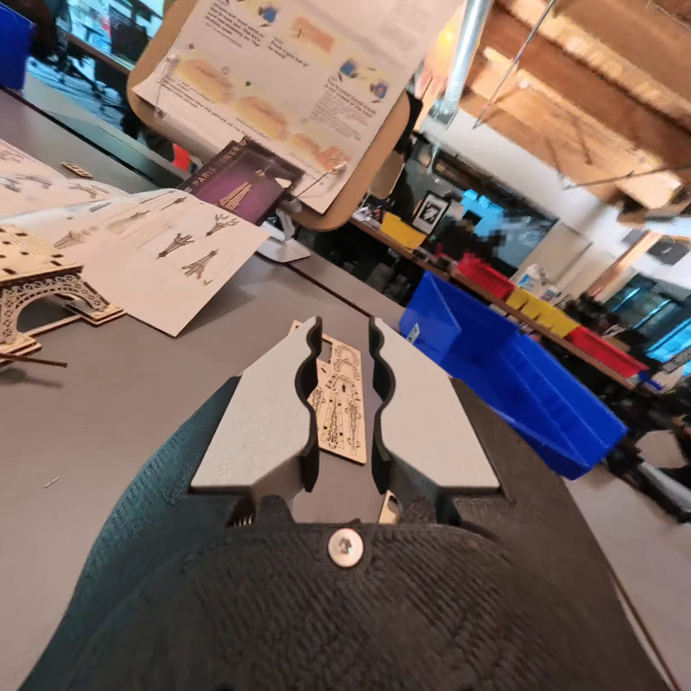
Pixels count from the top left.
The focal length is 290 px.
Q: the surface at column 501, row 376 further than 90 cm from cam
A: no
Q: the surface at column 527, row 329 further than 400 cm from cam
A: no
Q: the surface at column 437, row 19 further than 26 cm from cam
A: yes
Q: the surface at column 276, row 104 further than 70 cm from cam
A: no
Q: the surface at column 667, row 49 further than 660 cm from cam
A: no
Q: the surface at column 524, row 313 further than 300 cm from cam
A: no
